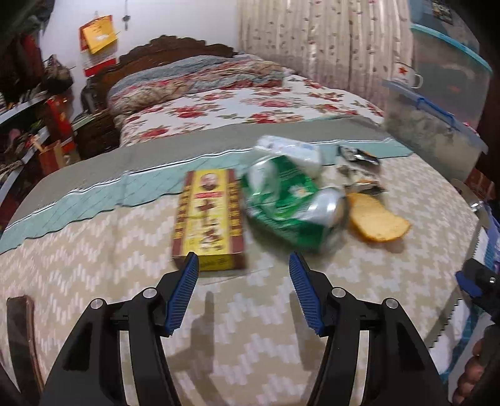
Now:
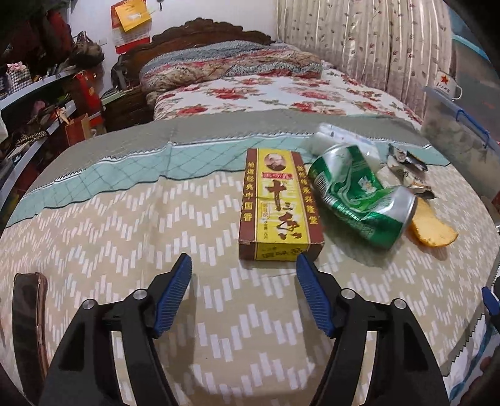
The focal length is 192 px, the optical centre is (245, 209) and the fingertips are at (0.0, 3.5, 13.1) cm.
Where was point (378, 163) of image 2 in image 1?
[320, 166]
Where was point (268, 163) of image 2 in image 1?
[202, 184]
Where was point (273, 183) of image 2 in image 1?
[204, 202]
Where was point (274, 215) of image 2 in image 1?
[200, 231]
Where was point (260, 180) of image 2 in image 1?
[192, 201]
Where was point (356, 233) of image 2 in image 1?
[283, 240]
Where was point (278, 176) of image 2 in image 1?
[209, 195]
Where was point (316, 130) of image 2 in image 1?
[255, 143]
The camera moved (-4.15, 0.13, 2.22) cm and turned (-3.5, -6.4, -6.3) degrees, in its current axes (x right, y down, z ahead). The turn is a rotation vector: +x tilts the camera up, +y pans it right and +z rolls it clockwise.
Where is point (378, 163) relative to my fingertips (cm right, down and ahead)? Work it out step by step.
Match in image 1: (320, 166)
Lens distortion: too large to triangulate
Depth by eye: about 19.8 cm
Right of the camera: about 17.2 cm
Down from the camera: about -5.9 cm
Offset = (right, down, depth) - fingertips = (17.2, -5.9, 19.8) - (0.0, 3.5, 13.1) = (17.2, -9.4, 6.7) cm
Would closing now pinch that exact spot? no
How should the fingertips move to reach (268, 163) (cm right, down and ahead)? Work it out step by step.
Match in image 1: (202, 184)
Lens distortion: small
Without the rotation = (202, 184) rotated by (3.5, 6.4, 6.3) degrees = (227, 169)
Shift in x = 227 - 268 = -41 px
Pixels from centre = 227 - 245 = -18 px
Depth = (focal length * move right - pixels from centre * move ahead) / shift = (192 * (-4.15) - (-18) * 2.22) / (-41) = (-796.8 - (-39.96)) / (-41) = -756.84 / (-41) = 18.5 cm
Right of the camera = (x - centre x) * depth / focal length = (268 - 245) * 18.5 / 192 = 2.2 cm
Down from the camera = (y - centre y) * depth / focal length = (163 - 209) * 18.5 / 192 = -4.4 cm
Offset = (right, down, depth) - fingertips = (2.2, -4.4, 18.5) - (0.0, 3.5, 13.1) = (2.2, -7.9, 5.4) cm
Would closing now pinch that exact spot? no
